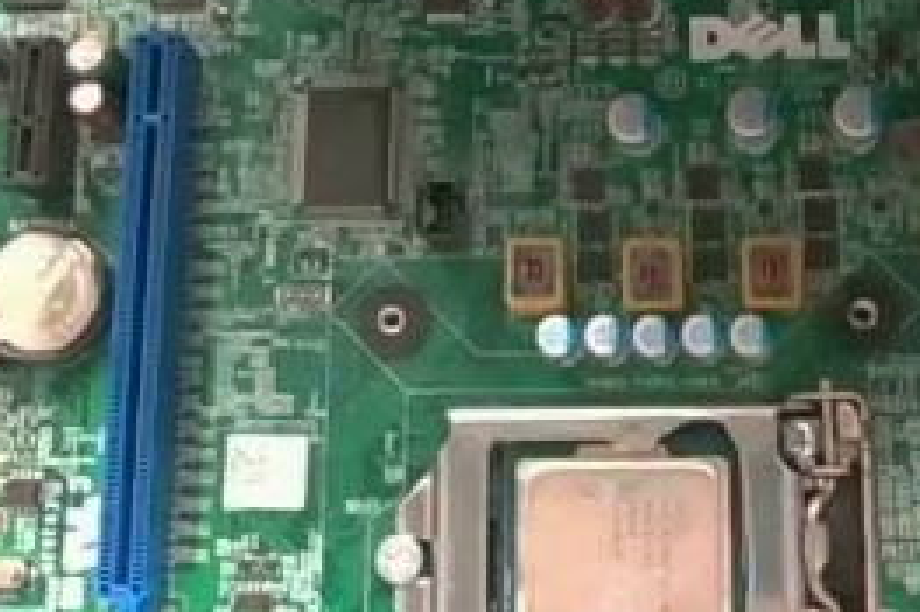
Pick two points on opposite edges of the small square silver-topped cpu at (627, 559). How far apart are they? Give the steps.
True size ≈ 3.1 cm
Endpoints: (515, 559), (732, 559)
Apparent size = 732 - 515 = 217 px
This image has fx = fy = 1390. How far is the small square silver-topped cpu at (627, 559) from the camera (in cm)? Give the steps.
Depth = focal length × true size / apparent size = 1390 × 3.1 / 217 = 19.9 cm
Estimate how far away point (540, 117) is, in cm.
21.7
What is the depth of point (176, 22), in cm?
22.5
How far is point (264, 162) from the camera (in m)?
0.219
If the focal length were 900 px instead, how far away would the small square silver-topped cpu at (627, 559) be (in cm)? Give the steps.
Depth = focal length × true size / apparent size = 900 × 3.1 / 217 = 12.9 cm
